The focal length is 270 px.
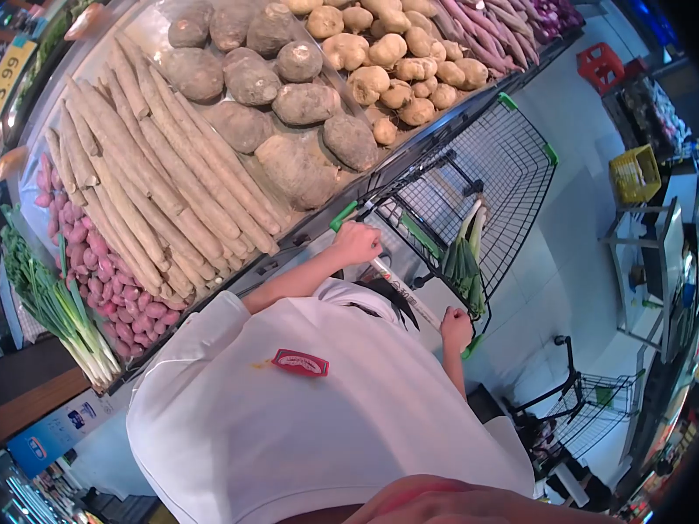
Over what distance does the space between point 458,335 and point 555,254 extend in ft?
5.532

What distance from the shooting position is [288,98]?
494 millimetres

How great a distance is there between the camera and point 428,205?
1169 millimetres

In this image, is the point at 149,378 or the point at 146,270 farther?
the point at 146,270

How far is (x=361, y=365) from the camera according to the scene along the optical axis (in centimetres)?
30.8

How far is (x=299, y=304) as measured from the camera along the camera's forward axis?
1.350 ft

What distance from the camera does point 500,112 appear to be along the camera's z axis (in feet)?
2.885

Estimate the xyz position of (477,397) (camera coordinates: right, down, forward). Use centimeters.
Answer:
(106.5, 109.8, 180.2)

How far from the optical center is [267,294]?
454mm

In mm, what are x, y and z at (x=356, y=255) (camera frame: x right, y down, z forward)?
(15, -14, 582)

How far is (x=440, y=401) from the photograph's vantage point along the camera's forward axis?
0.924ft

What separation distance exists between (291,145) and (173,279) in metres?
0.434

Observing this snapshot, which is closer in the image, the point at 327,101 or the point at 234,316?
the point at 234,316

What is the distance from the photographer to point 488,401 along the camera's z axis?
1779 millimetres

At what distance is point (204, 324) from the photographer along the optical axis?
270 millimetres

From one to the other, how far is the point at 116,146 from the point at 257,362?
20.94 inches

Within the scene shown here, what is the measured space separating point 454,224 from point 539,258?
1.091 m

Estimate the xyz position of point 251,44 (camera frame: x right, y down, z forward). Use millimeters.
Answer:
(-211, -497, 430)

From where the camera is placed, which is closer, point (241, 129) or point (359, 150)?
point (241, 129)

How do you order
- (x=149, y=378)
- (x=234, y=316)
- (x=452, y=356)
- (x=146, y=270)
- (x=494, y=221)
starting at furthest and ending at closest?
(x=494, y=221) > (x=452, y=356) > (x=146, y=270) > (x=234, y=316) > (x=149, y=378)

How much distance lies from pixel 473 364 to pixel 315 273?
1646mm

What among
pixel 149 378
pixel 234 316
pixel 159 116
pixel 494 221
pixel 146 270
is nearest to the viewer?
pixel 149 378

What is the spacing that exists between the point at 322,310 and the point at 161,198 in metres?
0.380
